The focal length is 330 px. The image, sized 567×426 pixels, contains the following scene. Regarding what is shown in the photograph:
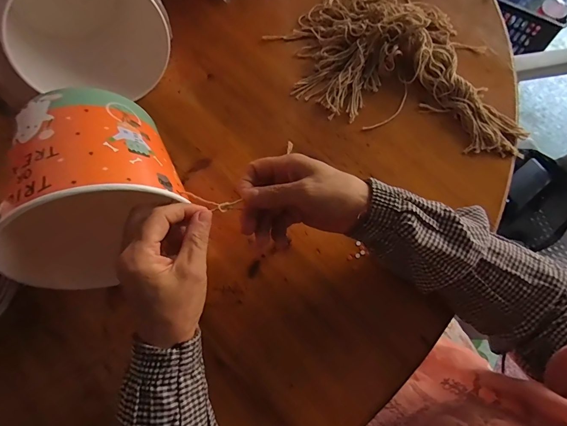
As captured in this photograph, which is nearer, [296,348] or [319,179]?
[319,179]

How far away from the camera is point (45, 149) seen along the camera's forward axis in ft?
0.884

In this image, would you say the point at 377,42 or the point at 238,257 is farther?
the point at 377,42

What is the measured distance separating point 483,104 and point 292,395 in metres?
0.426

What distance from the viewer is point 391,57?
45.4 cm

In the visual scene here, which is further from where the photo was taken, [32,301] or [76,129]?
[32,301]

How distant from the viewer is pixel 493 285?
0.301m

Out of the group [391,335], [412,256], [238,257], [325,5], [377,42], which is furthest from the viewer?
[325,5]

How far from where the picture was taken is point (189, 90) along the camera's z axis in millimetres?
472

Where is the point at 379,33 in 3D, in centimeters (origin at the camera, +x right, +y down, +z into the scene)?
(13.2, -24.4, 45.9)

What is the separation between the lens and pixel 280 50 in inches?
19.47

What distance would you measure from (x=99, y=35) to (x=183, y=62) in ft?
0.493

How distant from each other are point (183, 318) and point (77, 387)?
0.188 meters

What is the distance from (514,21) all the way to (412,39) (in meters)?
1.121

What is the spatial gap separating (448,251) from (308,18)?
0.406 metres

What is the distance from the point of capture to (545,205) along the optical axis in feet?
2.562

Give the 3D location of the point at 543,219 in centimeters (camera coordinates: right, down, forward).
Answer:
(62.7, 1.5, 77.4)

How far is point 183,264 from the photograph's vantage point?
0.858 ft

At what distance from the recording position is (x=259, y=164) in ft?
1.019

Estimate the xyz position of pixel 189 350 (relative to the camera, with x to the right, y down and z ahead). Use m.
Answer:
(-0.072, 0.106, 0.254)

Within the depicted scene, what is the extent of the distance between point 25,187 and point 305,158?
8.41 inches

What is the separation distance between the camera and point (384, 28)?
18.07 inches

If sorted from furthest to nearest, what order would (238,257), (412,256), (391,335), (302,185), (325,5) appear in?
1. (325,5)
2. (238,257)
3. (391,335)
4. (412,256)
5. (302,185)
